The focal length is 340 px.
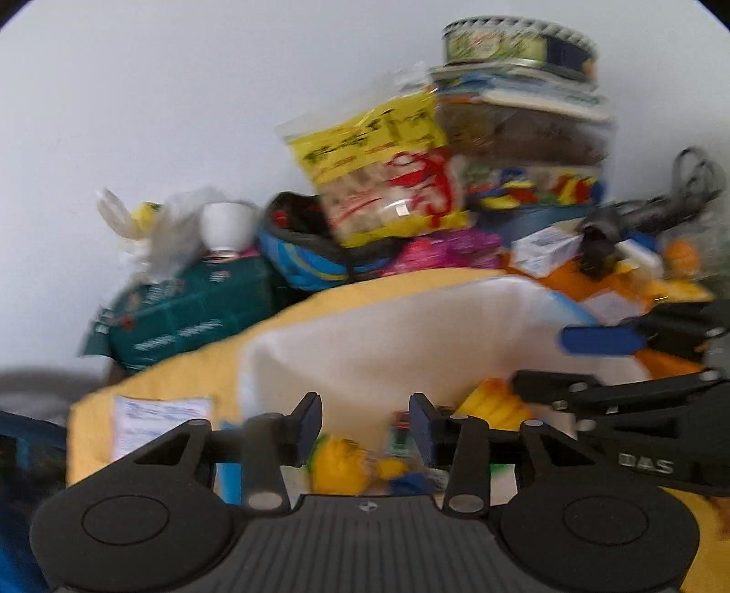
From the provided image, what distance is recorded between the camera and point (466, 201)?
1.546 ft

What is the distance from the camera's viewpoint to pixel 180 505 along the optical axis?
0.05 meters

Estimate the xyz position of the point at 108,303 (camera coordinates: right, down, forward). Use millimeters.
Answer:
(-382, -31, 404)

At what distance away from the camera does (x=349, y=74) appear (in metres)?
0.44

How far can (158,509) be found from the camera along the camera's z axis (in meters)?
0.05

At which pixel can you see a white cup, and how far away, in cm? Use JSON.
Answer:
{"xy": [227, 225], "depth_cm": 44.9}

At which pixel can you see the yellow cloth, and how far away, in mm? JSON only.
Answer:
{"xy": [151, 397], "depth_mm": 327}

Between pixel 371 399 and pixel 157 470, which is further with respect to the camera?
pixel 371 399

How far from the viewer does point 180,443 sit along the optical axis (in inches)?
3.24

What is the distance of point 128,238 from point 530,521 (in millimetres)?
463

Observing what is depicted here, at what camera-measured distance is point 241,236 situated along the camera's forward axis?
0.47m

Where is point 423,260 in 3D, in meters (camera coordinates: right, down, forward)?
(0.086, -0.091, 0.480)

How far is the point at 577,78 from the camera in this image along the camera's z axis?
0.30 meters

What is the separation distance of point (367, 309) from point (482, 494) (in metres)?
0.22

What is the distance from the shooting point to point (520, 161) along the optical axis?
0.45 meters

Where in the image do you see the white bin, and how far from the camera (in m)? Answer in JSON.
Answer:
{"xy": [410, 337], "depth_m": 0.291}

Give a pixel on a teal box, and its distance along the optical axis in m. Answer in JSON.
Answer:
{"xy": [182, 314], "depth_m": 0.409}

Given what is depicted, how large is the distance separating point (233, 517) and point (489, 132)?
49.9 centimetres

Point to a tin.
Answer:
(520, 41)

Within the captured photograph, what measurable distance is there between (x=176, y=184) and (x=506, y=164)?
531mm

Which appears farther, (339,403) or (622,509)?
(339,403)

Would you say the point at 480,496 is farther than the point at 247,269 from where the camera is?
No
